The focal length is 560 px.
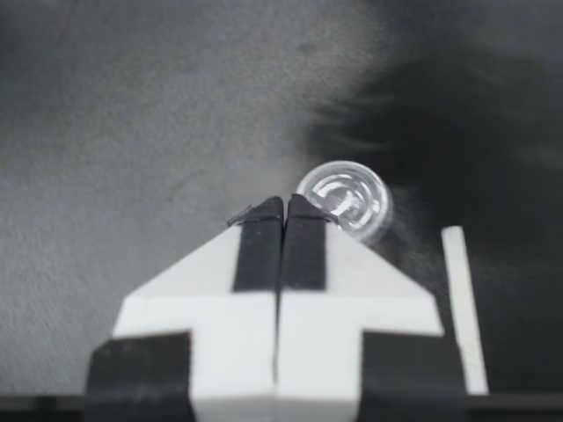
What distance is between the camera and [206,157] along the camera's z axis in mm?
334

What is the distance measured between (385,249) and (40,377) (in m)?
0.19

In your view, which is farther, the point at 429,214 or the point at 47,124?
the point at 47,124

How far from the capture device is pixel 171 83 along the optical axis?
365 millimetres

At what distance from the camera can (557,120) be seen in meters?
0.30

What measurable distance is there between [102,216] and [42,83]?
0.12 m

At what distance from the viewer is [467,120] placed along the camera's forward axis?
31.0 cm

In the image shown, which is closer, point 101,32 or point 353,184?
point 353,184

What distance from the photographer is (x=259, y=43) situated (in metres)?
0.36

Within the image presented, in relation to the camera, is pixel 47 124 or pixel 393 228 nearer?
pixel 393 228

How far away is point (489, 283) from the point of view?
0.885 feet

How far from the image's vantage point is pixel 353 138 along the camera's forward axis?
32.0 centimetres

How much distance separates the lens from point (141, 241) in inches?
12.55

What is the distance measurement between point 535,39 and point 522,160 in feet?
0.27

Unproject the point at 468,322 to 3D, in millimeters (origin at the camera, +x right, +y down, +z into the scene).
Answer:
(89, 49, 264)

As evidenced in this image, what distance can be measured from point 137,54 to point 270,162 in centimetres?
13.4

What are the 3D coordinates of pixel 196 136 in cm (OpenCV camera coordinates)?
(-5.0, -5.0, 34.2)

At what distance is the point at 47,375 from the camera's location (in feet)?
0.97

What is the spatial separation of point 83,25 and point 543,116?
1.032ft

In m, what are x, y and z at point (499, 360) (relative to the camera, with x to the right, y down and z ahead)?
(0.100, 0.064, 0.254)

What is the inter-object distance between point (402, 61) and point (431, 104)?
0.04 meters
